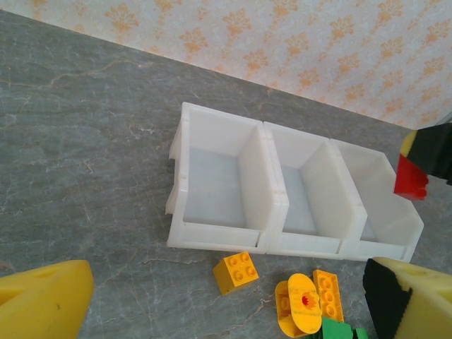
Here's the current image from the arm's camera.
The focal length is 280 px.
* **the square yellow brick @ (236, 271) z-depth (millimeters):** 296
* **estimated width of the square yellow brick @ (236, 271) (millimeters):** 46
